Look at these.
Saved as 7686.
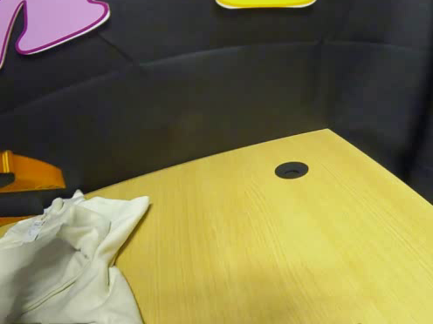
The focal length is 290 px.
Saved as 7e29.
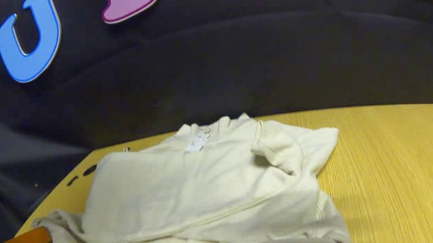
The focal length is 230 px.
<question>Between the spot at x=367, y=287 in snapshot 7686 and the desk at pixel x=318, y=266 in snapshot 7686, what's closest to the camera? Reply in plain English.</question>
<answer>Looking at the spot at x=367, y=287 in snapshot 7686 and the desk at pixel x=318, y=266 in snapshot 7686, the camera sits closer to the spot at x=367, y=287 in snapshot 7686.</answer>
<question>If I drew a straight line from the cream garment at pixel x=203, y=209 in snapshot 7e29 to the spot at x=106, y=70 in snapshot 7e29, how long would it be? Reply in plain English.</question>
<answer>A string stretched from the cream garment at pixel x=203, y=209 in snapshot 7e29 to the spot at x=106, y=70 in snapshot 7e29 would measure 0.390 meters.</answer>
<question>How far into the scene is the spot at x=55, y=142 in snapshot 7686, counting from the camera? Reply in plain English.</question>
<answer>The camera is separated from the spot at x=55, y=142 in snapshot 7686 by 0.450 meters.</answer>
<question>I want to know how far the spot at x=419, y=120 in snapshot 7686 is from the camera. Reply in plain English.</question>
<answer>From where the picture was taken, the spot at x=419, y=120 in snapshot 7686 is about 0.475 meters away.</answer>
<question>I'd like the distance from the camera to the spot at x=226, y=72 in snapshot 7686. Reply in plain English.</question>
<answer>The camera's distance to the spot at x=226, y=72 in snapshot 7686 comes out to 0.449 meters.</answer>
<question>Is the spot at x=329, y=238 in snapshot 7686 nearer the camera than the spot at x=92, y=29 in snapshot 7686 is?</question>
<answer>yes</answer>
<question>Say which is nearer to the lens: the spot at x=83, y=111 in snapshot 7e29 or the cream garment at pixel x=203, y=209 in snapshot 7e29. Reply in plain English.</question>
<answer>Between the spot at x=83, y=111 in snapshot 7e29 and the cream garment at pixel x=203, y=209 in snapshot 7e29, the one closer to the camera is the cream garment at pixel x=203, y=209 in snapshot 7e29.</answer>
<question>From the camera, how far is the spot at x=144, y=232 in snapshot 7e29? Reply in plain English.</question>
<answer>The depth of the spot at x=144, y=232 in snapshot 7e29 is 0.246 meters.</answer>
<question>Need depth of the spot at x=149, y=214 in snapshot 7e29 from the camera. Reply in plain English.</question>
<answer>The camera's distance to the spot at x=149, y=214 in snapshot 7e29 comes out to 0.277 meters.</answer>
